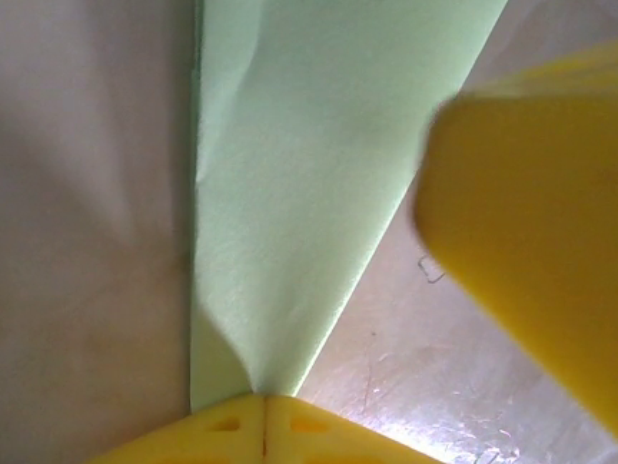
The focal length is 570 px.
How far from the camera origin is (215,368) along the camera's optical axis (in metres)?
0.084

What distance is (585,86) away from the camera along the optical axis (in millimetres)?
47

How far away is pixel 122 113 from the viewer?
0.063 metres

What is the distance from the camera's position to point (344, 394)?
107mm

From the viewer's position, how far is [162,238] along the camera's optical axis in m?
0.072

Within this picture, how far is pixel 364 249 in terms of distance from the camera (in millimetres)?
94

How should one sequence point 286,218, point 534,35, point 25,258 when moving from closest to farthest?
1. point 25,258
2. point 286,218
3. point 534,35

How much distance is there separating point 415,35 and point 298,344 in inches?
2.03

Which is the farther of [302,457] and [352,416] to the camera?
[352,416]

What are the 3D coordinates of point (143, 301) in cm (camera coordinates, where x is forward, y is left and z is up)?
(7.3, 2.2, -0.9)

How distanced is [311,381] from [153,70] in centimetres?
6.0

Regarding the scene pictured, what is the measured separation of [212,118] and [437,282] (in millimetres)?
61

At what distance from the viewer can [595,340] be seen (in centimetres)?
4.6

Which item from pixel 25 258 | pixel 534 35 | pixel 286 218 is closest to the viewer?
pixel 25 258

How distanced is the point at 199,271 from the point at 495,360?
0.088 meters

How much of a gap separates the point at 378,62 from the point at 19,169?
2.00 inches

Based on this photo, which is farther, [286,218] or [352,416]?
[352,416]

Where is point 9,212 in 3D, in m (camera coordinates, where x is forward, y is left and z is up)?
(0.059, 0.033, 0.002)

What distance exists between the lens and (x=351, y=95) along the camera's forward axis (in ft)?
0.267

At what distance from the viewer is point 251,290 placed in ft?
0.272

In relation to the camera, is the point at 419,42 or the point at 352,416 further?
the point at 352,416

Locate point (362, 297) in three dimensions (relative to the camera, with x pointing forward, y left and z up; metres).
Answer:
(0.100, -0.009, -0.011)
